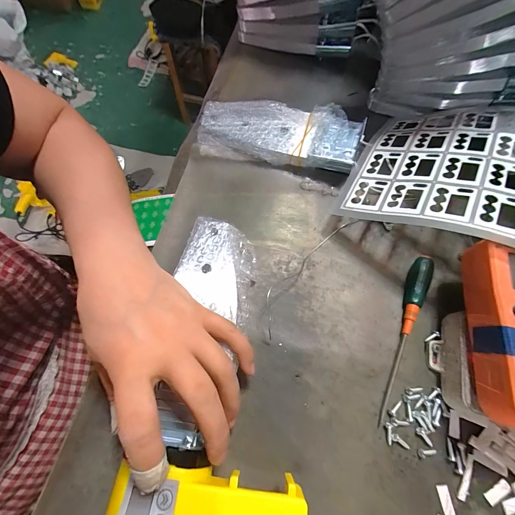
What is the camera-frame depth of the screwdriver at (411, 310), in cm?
22.3
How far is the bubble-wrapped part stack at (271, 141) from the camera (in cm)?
29.0
